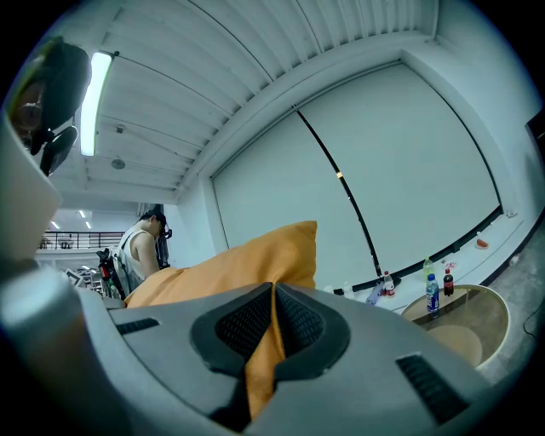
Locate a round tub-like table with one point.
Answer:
[464, 328]

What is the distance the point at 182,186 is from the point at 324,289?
2.843 m

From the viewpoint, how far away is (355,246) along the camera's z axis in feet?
3.308

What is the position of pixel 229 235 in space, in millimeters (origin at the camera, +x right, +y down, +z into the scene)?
(-656, 239, 1839)

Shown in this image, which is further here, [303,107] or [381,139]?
[303,107]

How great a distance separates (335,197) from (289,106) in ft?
4.175

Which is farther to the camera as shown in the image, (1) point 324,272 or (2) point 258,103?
(2) point 258,103

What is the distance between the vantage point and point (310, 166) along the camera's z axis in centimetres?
123.3

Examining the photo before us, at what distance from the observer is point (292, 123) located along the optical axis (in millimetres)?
1333

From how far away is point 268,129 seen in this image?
1.495 meters

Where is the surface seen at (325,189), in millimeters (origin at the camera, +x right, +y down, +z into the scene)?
(494, -285, 1156)

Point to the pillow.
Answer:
[248,261]

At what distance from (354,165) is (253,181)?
1176 millimetres

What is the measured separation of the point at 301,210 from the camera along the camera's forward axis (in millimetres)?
1286

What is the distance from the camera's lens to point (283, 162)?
4.580 ft

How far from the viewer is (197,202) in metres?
1.974

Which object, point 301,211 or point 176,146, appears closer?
point 301,211

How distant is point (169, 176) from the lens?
78.51 inches

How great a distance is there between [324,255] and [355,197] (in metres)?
0.612
